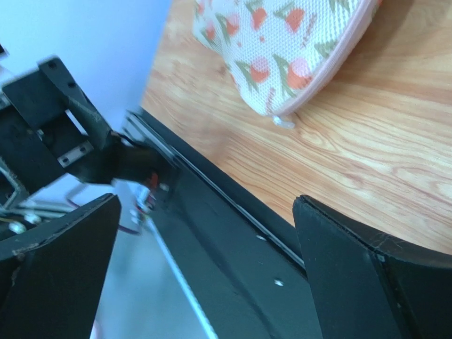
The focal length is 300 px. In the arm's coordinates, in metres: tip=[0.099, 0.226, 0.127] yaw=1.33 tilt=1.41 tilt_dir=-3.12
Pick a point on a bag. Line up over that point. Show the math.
Bag: pixel (284, 41)
Spot straight below the gripper: (353, 228)
Error right in the picture ≈ 0.002 m
Error up in the picture ≈ 0.142 m
Picture right, in the arm's axes = (cos(yaw), sin(yaw)) = (cos(1.33), sin(1.33)) = (0.238, 0.971)
Picture up, in the arm's axes = (-sin(yaw), cos(yaw)) = (-0.971, 0.238)
Move = error right × picture right + error up × picture up = 0.002 × (0.238, 0.971) + 0.142 × (-0.971, 0.238) = (-0.137, 0.036) m
Target = tip + move = (0.099, 0.226) + (-0.137, 0.036) = (-0.038, 0.262) m
Length of the move = √((-0.137)² + 0.036²) = 0.142 m
Lined up before the move (within 0.02 m)? 0.142 ≥ 0.02, so no
